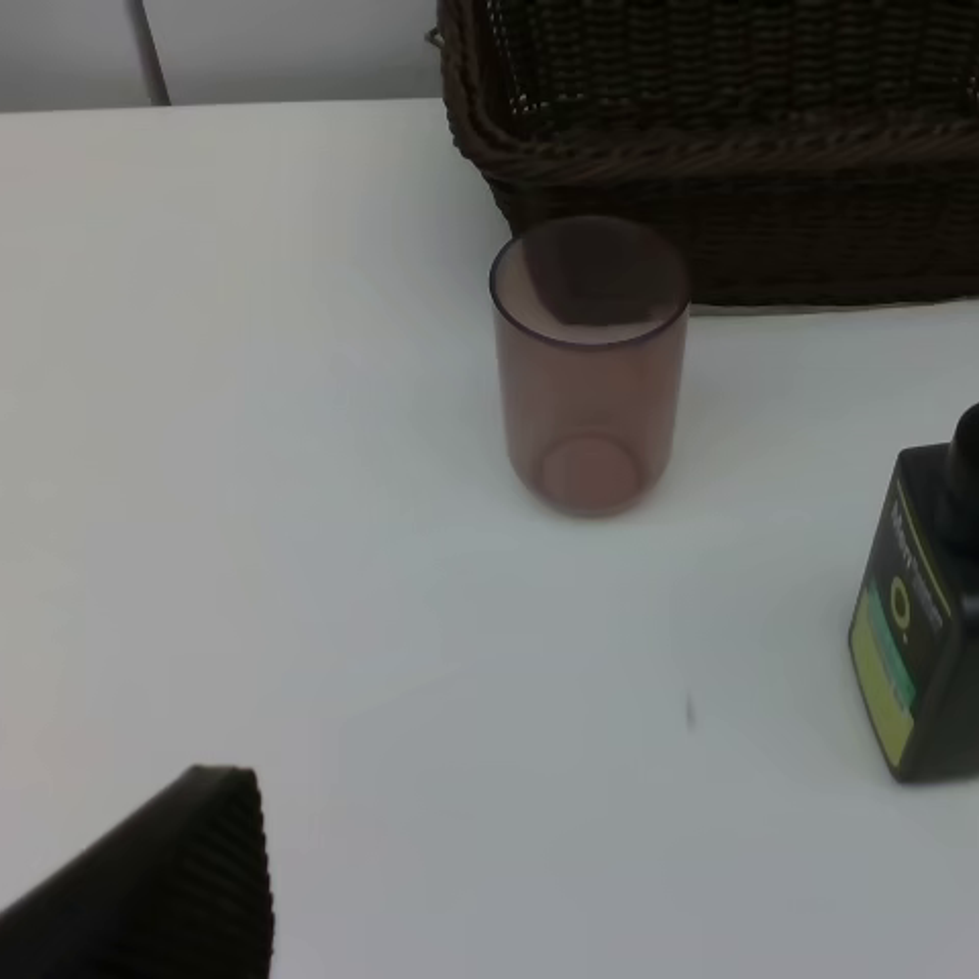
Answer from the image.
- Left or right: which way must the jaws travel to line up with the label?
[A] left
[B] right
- [B] right
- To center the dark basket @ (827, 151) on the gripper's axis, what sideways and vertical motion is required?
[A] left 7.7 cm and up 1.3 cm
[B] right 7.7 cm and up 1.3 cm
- [B] right 7.7 cm and up 1.3 cm
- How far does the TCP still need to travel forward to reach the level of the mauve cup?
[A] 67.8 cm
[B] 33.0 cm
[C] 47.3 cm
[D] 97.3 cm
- [B] 33.0 cm
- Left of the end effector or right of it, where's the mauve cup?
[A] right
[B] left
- [B] left
